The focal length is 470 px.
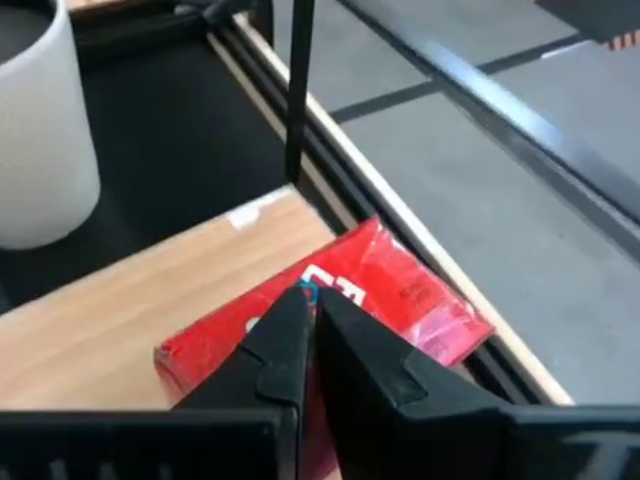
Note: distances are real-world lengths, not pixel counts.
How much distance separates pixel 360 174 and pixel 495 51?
1887 millimetres

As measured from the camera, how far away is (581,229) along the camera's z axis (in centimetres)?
143.4

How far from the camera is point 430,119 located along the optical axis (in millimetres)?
1683

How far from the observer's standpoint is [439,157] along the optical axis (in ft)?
5.15

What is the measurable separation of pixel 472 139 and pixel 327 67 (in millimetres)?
621

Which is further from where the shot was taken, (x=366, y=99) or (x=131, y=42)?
(x=366, y=99)

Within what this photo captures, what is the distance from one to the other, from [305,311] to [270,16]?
47.1 cm

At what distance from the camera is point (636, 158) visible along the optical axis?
1637mm

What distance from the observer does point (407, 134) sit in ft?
5.35

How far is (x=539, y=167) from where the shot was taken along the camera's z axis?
1577 millimetres

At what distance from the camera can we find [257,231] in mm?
272

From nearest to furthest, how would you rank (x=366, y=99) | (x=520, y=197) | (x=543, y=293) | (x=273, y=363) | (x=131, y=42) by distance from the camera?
(x=273, y=363) < (x=131, y=42) < (x=543, y=293) < (x=520, y=197) < (x=366, y=99)

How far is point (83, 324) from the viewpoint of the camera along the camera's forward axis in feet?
0.75

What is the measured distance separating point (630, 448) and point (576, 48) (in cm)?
235.7

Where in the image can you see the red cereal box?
(394,287)

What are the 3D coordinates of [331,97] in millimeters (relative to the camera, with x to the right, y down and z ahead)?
(39, -518, 1721)

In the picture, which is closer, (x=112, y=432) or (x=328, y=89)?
(x=112, y=432)

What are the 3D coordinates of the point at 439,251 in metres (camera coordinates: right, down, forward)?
(0.077, 0.007, 0.318)
